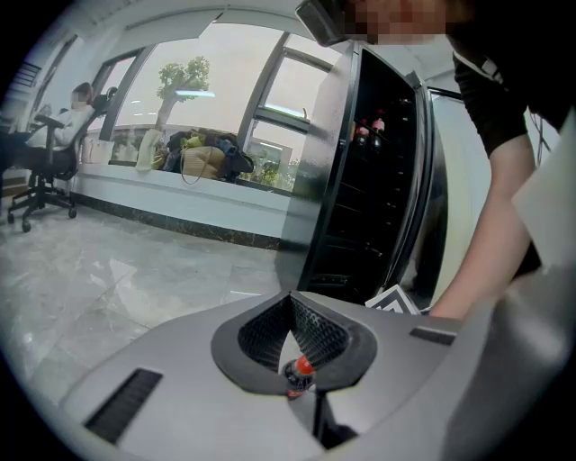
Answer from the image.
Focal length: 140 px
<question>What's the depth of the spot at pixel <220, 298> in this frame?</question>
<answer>Approximately 41.4 cm.</answer>
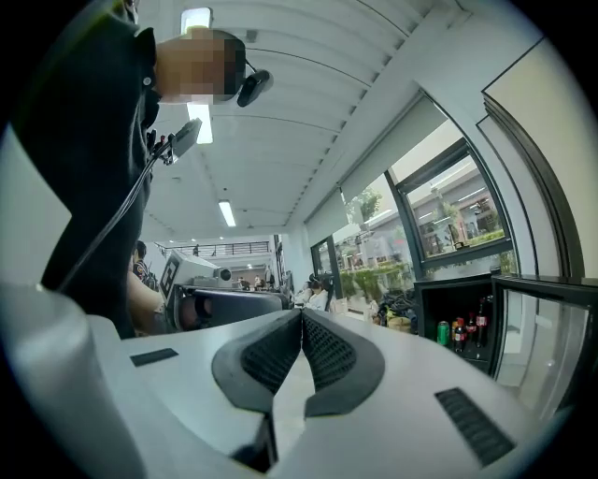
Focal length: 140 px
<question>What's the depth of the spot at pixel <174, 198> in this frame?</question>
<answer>Approximately 212.7 cm.</answer>
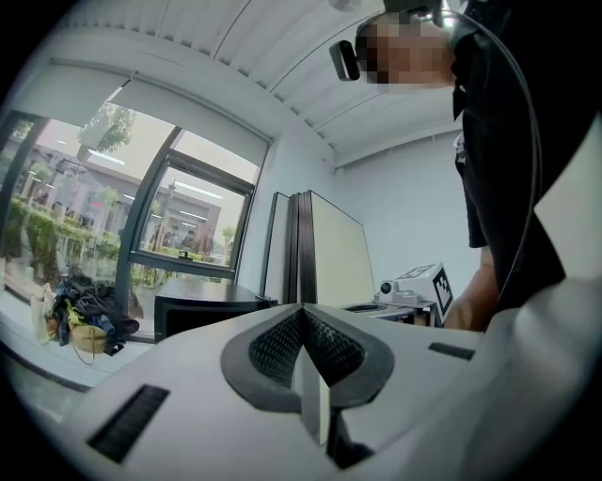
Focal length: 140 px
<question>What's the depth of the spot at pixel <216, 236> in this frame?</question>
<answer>Approximately 114.5 cm.</answer>
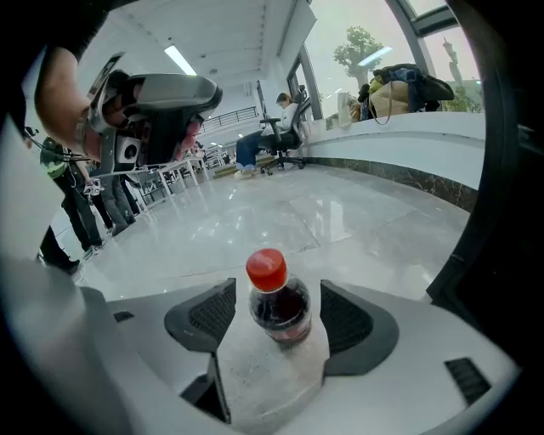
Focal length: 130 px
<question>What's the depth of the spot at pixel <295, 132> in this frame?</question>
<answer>Approximately 139.5 cm.</answer>
